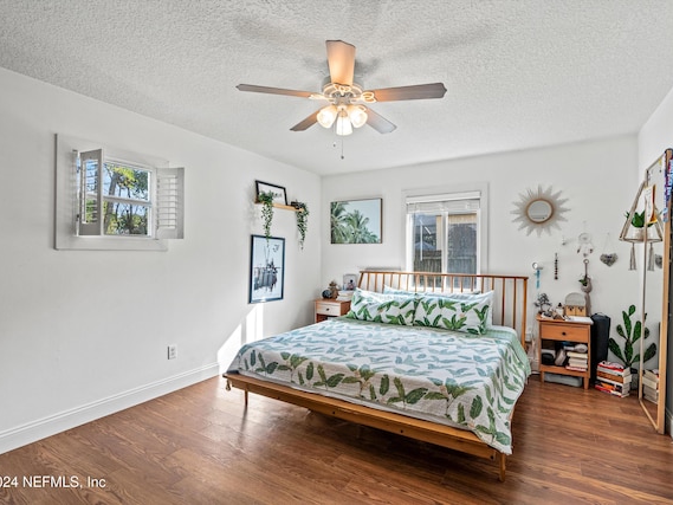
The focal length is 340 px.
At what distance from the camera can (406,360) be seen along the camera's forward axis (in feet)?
8.13

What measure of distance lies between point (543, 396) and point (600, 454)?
3.17 feet

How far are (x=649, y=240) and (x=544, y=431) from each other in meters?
1.79

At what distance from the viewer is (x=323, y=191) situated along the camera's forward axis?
535 centimetres

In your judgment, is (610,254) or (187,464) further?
(610,254)

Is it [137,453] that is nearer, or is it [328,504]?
[328,504]

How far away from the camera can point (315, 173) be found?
17.1ft

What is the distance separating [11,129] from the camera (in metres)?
2.45

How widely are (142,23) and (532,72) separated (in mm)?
2341

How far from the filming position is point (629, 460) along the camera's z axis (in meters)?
2.08

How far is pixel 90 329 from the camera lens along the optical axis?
2.83 meters

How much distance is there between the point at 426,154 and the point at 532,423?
9.58 feet

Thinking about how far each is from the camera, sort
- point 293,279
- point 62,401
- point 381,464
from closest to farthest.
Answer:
point 381,464, point 62,401, point 293,279

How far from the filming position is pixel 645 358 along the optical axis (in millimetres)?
3089

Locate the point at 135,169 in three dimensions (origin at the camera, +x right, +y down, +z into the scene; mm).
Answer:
(-1732, -717, 3080)

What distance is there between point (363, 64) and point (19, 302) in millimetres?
2804

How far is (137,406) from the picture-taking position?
3.06 metres

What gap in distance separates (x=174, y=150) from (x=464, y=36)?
2.74 meters

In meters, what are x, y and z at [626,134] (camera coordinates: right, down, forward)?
(2.88, -1.17, 3.28)

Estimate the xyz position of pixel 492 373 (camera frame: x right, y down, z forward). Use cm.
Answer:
(101, 78, 218)

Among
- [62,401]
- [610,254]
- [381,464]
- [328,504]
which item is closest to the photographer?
[328,504]

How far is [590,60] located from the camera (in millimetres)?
2052

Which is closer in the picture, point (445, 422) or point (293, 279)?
point (445, 422)
